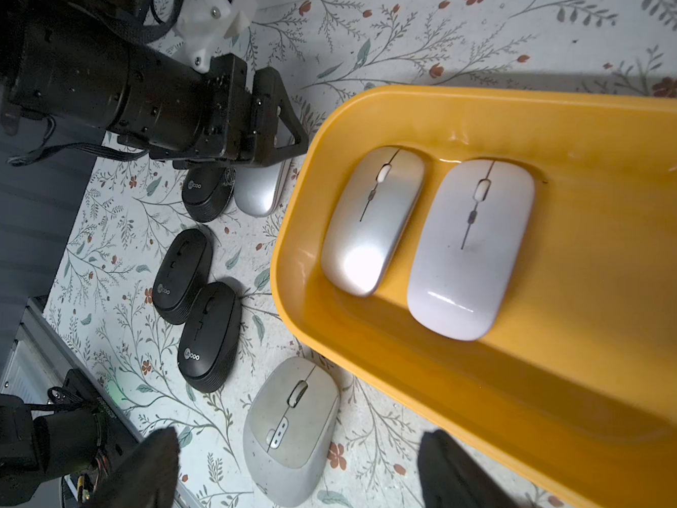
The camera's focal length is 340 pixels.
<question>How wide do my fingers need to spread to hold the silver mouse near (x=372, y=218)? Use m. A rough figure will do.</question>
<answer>About 0.05 m.</answer>
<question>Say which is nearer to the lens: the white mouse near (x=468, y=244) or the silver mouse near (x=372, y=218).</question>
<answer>The white mouse.</answer>
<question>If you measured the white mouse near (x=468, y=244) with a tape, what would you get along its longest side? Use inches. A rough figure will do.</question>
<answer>About 4 in.</answer>
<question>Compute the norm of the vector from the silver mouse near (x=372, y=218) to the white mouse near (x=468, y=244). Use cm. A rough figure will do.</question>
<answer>About 7 cm.</answer>
